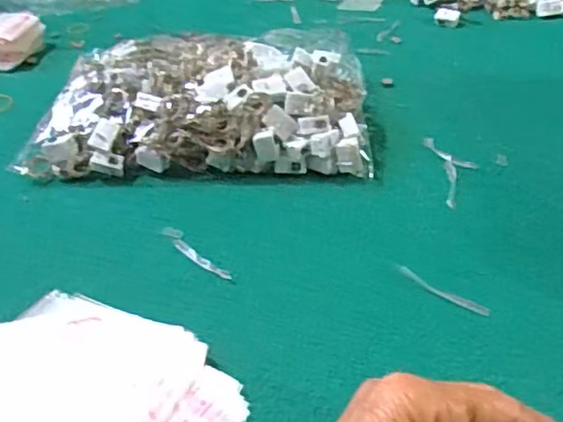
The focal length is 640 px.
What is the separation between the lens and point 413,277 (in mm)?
439

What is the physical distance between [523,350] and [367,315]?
0.097 meters

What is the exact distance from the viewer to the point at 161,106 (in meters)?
0.545

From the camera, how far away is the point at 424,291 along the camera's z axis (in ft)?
1.407

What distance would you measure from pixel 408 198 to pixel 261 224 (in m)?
0.120

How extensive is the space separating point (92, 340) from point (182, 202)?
15.6 cm

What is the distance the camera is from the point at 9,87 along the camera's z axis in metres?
0.714

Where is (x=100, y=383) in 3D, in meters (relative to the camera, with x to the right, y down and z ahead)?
(-0.105, 0.101, 0.374)

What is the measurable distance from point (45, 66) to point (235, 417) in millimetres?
555

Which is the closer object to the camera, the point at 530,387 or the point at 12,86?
the point at 530,387

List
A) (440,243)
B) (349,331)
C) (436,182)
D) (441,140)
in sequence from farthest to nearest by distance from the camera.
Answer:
1. (441,140)
2. (436,182)
3. (440,243)
4. (349,331)

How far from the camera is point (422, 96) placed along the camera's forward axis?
65.3 cm

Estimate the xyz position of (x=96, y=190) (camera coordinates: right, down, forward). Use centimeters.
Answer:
(-15.9, -1.7, 54.7)

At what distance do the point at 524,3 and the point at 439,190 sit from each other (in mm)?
418

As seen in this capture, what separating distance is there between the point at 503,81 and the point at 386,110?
143 millimetres

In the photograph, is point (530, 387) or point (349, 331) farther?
point (349, 331)

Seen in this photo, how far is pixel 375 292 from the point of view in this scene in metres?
0.431

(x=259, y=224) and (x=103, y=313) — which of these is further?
(x=259, y=224)

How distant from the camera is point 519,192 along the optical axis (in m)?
0.519

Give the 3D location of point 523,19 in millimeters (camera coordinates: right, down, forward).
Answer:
(301, -239, 790)

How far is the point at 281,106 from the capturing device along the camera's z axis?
0.537m

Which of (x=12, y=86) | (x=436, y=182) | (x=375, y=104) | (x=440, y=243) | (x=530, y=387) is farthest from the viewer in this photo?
(x=12, y=86)

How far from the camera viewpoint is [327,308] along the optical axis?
423 mm
